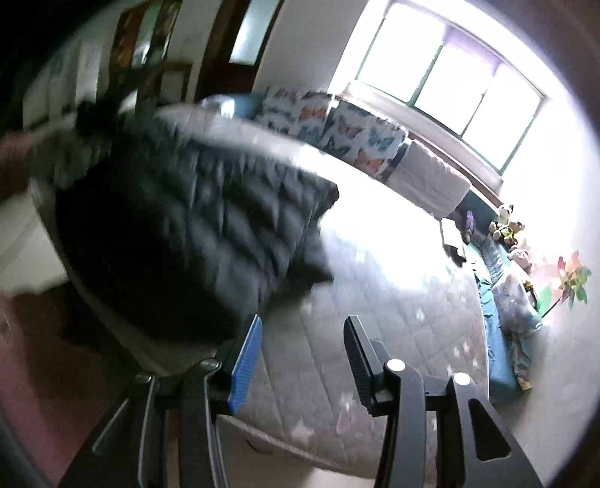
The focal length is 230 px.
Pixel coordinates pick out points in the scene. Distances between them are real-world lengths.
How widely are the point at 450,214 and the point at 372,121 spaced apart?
941mm

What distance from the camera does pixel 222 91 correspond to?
82.25 inches

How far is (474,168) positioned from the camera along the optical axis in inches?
69.58

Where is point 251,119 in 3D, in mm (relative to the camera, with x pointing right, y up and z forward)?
(-431, 1215, 1739)

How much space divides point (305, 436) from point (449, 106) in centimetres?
275.8

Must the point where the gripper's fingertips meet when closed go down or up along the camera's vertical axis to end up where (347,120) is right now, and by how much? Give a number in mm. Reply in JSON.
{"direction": "up", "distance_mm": 1125}

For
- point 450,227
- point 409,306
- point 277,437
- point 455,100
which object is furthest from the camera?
point 455,100

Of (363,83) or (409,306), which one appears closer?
(409,306)

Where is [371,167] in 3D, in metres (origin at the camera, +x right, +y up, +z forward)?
(0.534, 0.690, 1.600)

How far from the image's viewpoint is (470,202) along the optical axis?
4.667ft

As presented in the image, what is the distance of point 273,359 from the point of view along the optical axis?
20.7 cm

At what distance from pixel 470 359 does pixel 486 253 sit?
1559mm

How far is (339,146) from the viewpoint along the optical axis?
1.648 m

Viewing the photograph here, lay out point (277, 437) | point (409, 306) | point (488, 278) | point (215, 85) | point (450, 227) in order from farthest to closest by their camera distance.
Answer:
1. point (215, 85)
2. point (488, 278)
3. point (450, 227)
4. point (409, 306)
5. point (277, 437)

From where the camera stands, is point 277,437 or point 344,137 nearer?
point 277,437

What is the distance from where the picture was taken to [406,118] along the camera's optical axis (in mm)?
1896

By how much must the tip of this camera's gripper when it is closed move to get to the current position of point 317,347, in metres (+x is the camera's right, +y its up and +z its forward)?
(0.016, -0.057, 0.102)

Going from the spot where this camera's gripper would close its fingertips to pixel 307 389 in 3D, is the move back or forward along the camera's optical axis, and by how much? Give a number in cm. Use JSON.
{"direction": "forward", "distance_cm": 6.5}

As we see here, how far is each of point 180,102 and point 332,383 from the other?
3.458 meters

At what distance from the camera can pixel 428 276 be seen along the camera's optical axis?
0.394m

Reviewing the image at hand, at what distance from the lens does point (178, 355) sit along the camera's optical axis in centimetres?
17.2

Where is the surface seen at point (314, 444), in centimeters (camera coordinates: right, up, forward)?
(1.2, -16.6, 15.7)

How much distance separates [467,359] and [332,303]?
0.253 m

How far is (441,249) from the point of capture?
488mm

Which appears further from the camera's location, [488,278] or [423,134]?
[423,134]

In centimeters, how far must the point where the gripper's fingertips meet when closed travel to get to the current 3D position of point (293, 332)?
11.4

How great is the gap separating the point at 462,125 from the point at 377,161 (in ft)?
4.286
